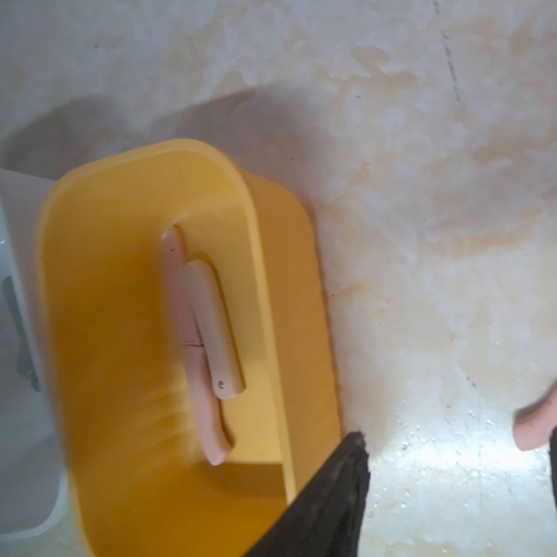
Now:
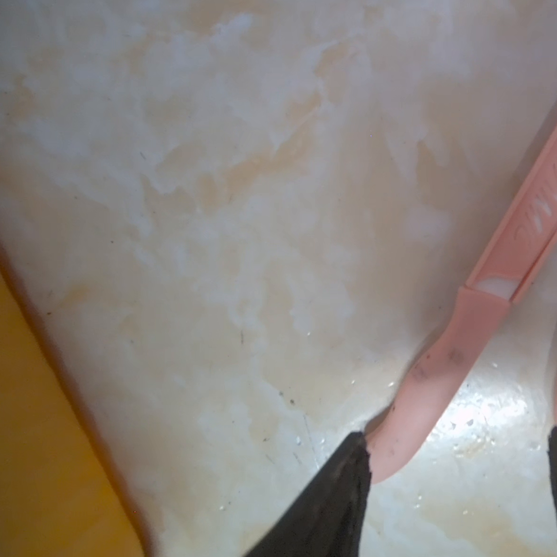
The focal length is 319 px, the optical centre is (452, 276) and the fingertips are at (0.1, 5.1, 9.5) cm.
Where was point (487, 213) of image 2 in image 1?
out of view
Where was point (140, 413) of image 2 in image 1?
[369, 370]
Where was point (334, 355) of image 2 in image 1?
[510, 361]
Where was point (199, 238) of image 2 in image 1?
[443, 271]
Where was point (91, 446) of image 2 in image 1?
[334, 385]
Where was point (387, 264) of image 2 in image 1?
out of view
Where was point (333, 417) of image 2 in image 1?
[498, 401]
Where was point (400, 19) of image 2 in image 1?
out of view
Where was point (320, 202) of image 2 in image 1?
[526, 267]
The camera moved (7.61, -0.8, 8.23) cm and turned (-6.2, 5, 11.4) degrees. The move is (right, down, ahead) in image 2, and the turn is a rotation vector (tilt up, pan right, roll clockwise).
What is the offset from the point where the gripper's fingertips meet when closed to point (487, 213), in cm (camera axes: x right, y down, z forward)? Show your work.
Same point in image 1: out of view, so can't triangulate
Estimated depth ≈ 11.6 cm
Right of the camera ≈ 1.3 cm
Down from the camera ≈ -2.1 cm
Offset = (right, down, depth) - fingertips = (1.3, -2.1, 11.6) - (0.1, 5.1, 9.5) = (1.2, -7.2, 2.1) cm
Would the fingertips close on that exact spot? no
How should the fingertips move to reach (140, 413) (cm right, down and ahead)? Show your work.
Same point in image 1: (369, 370)
Lens distortion: small
Without the rotation = (369, 370) rotated by (6.2, -5, -11.4) degrees = (358, 353)
Disparity in x = 358 - 140 = 218 px
Pixels from centre = 358 - 452 = -94 px
Depth = (focal length · move right - pixels from centre · move ahead) / disparity = (319 · 7.61 - (-94) · 8.23) / 218 = (2427.59 - (-773.62)) / 218 = 3201.21 / 218 = 14.7 cm
Right of the camera ≈ -14.4 cm
Down from the camera ≈ 5.9 cm
Offset = (right, down, depth) - fingertips = (-14.4, 5.9, 14.7) - (0.1, 5.1, 9.5) = (-14.5, 0.8, 5.2) cm
Would the fingertips close on that exact spot? no
